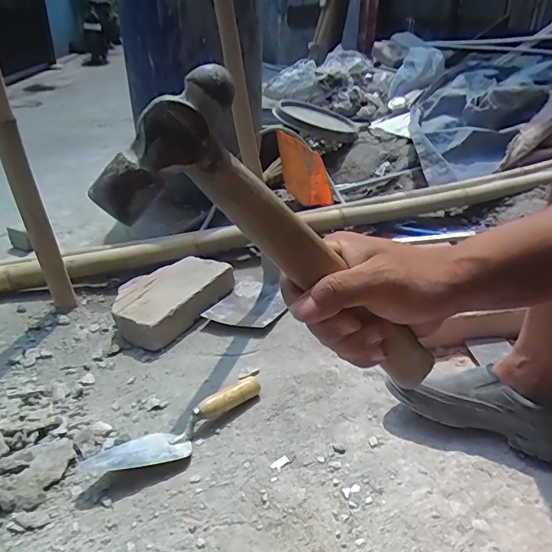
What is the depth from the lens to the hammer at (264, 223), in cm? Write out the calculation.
Opposite edges: (117, 153), (432, 370)
Real size across the line of sight ≈ 23.3 cm
Apparent size = √((432 - 117)² + (370 - 153)²) = 383 px
Focal length ≈ 460 px
Depth = focal length · real size / apparent size = 460 · 23.3 / 383 = 28.0 cm
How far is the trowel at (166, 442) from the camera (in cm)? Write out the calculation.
Opposite edges: (85, 473), (260, 382)
Real size across the line of sight ≈ 31.1 cm
Apparent size = √((260 - 85)² + (473 - 382)²) = 197 px
Depth = focal length · real size / apparent size = 460 · 31.1 / 197 = 72.6 cm
